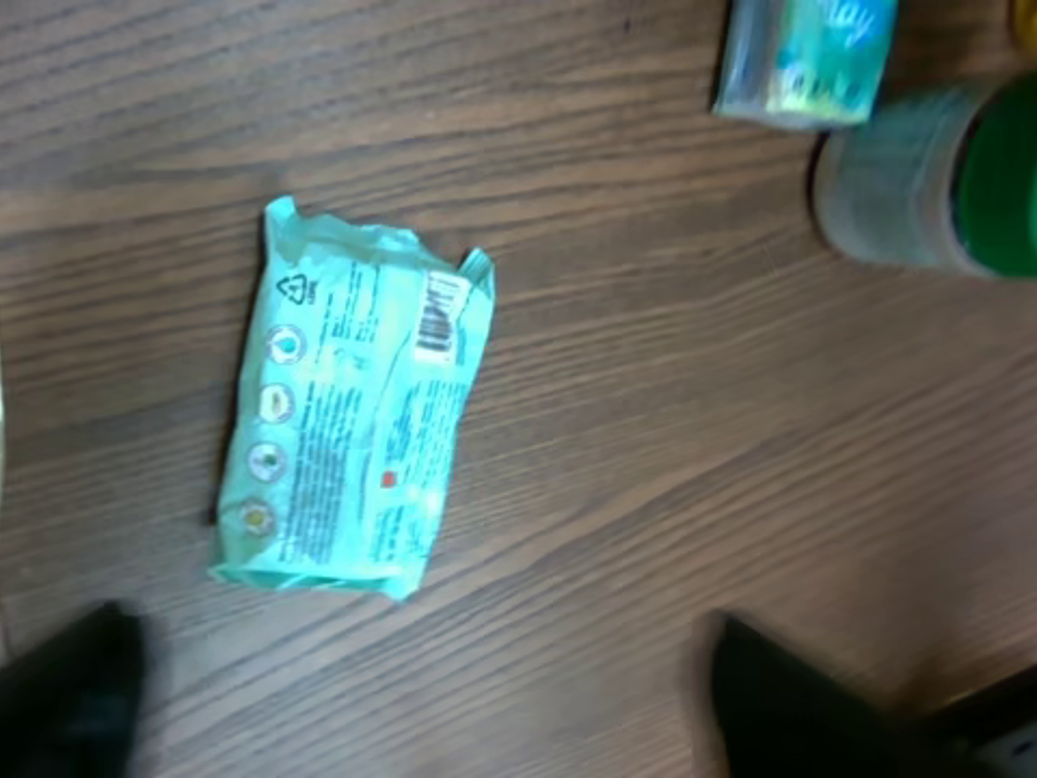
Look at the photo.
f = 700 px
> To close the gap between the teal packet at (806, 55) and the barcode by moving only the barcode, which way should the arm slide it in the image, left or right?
Right.
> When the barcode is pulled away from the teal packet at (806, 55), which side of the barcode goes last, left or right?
Right.
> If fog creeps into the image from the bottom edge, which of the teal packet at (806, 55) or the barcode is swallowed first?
The barcode.
